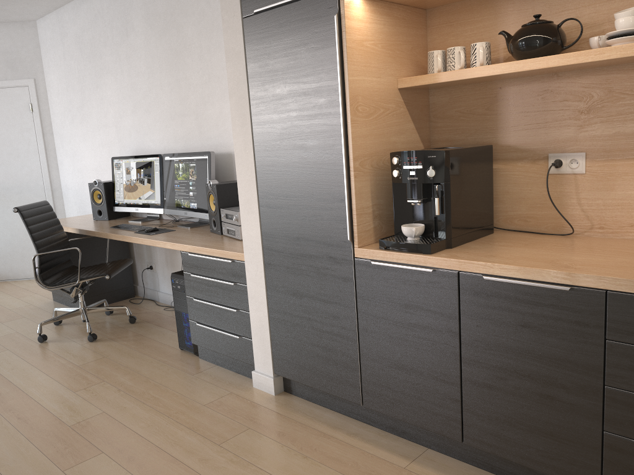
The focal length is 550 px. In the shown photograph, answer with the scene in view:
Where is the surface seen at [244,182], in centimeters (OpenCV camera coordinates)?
(-37, -28, 278)

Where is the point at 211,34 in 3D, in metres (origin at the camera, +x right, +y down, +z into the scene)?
(-0.71, -1.37, 3.70)

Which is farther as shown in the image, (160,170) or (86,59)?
(86,59)

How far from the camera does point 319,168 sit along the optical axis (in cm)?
240

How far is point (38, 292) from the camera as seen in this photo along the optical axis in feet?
18.0

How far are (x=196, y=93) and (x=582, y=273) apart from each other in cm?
302

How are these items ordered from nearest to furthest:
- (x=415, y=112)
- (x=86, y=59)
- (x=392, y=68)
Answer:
(x=392, y=68) < (x=415, y=112) < (x=86, y=59)

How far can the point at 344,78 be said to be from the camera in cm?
224

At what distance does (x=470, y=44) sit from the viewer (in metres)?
2.45

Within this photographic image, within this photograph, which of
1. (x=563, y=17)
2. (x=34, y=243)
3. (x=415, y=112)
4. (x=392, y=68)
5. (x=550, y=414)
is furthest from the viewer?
(x=34, y=243)

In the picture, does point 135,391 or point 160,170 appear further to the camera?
point 160,170

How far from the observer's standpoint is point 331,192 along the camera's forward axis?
238 centimetres

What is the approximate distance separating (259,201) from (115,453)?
133cm

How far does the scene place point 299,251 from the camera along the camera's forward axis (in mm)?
2586

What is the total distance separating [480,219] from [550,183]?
32 centimetres

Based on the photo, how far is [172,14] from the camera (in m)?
3.97

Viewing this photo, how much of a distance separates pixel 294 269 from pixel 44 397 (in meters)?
1.65

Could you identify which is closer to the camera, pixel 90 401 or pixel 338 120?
pixel 338 120

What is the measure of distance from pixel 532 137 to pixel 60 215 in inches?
204

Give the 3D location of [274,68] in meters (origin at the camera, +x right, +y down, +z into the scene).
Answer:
(-0.19, -0.77, 2.49)

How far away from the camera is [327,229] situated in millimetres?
2435

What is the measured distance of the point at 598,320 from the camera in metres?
1.70

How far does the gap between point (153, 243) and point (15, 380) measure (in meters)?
1.16
